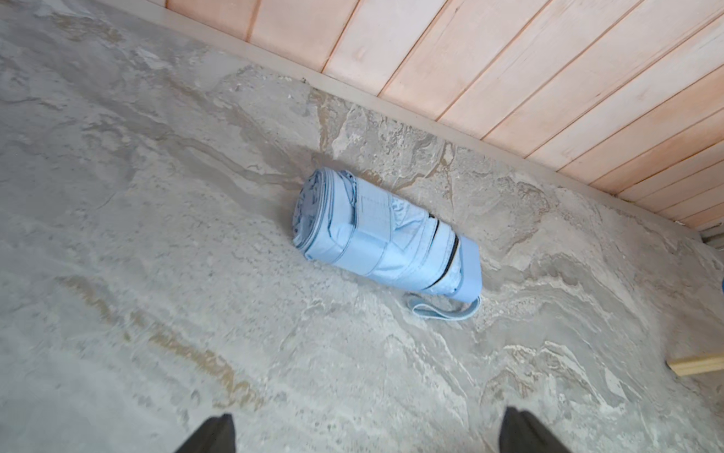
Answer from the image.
> Estimate, in the real 3D scene, the distance from the umbrella at pixel x=383, y=242 to point x=71, y=327. (in centimeters)
17.4
> Let me know how far beyond point x=71, y=327 point x=714, y=295 sits along the viewing direction. (in centimeters)
37.2
> I want to know how far point x=233, y=327 is from the camera. (in centimeters)
22.5
> how far apart point x=339, y=246 and point x=714, y=295
(in centimeters)
65.3
> Quick one: depth of the umbrella at pixel x=383, y=242 in centimeters?
24.6
> Point x=609, y=393 or point x=265, y=98: which one is farther away from the camera?
point x=609, y=393
> Point x=433, y=365 to point x=233, y=327, how far in centimeters?
14.9
> closest to cam between point x=433, y=365 and point x=339, y=246?
point x=339, y=246
